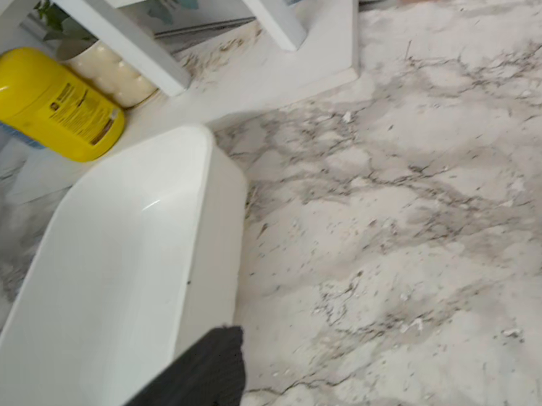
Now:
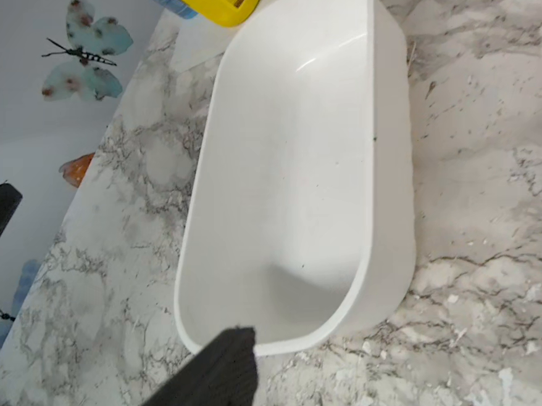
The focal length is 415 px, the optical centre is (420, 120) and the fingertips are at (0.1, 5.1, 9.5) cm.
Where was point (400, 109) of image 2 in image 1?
[230, 250]
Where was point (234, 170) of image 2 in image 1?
[54, 315]
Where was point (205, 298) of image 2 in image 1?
out of view
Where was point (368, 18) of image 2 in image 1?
[203, 172]
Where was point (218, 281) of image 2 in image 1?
out of view
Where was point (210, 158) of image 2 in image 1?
[28, 302]
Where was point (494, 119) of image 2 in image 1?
[309, 258]
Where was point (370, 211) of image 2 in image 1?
[171, 351]
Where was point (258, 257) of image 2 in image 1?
out of view
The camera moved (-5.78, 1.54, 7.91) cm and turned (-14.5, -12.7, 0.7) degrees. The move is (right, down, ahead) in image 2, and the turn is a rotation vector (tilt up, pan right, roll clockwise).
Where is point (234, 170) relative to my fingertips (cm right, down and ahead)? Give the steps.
In image 1: (54, 315)
Lens distortion: small, but non-square pixels can throw off triangulation
Estimated depth ≈ 31.6 cm
Right of the camera ≈ -14.2 cm
Down from the camera ≈ 3.6 cm
From the fingertips = (right, down, depth) − fingertips = (-14.2, 3.6, 31.6) − (0.1, 5.1, 9.5) = (-14.3, -1.5, 22.1) cm
Between the fingers? no
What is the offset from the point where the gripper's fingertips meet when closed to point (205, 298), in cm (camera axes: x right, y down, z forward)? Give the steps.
In image 1: out of view, so can't triangulate
Estimated depth ≈ 27.1 cm
Right of the camera ≈ -14.1 cm
Down from the camera ≈ 10.9 cm
From the fingertips = (right, down, depth) − fingertips = (-14.1, 10.9, 27.1) − (0.1, 5.1, 9.5) = (-14.2, 5.8, 17.6) cm
Between the fingers? no
